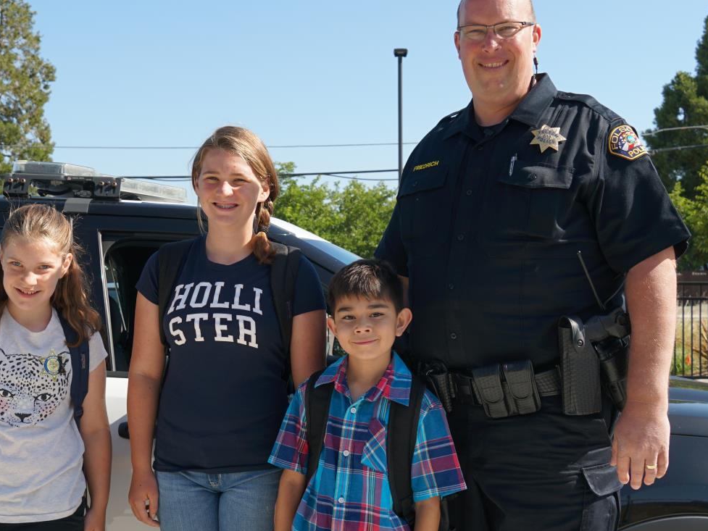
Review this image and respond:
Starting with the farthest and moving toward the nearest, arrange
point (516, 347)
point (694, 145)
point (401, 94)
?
point (694, 145) > point (401, 94) > point (516, 347)

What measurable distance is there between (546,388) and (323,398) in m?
0.57

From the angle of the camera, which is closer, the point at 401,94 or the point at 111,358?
the point at 111,358

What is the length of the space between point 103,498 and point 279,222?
1139mm

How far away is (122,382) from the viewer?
2857 mm

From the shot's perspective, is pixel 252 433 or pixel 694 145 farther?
pixel 694 145

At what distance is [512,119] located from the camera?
262 cm

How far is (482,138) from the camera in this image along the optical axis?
2.67 m

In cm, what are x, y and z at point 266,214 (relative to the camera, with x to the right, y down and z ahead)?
(-26, -15, 270)

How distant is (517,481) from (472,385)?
27 centimetres

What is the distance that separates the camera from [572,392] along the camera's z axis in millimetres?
2409

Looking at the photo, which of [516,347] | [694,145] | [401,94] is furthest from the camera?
[694,145]

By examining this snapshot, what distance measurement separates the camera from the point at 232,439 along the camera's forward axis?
248 cm

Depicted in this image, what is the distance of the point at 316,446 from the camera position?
2419mm

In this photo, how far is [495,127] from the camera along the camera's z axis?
2648 millimetres

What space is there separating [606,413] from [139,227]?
1.54 metres

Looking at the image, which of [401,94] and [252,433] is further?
[401,94]

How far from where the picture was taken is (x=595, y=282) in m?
2.50

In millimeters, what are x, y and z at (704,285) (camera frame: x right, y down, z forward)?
(4483, 269, 12499)

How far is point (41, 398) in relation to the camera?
257cm

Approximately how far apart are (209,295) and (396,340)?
22.6 inches

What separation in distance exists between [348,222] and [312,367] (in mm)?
29893

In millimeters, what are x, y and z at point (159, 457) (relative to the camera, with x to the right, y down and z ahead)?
(-533, 527, 2526)
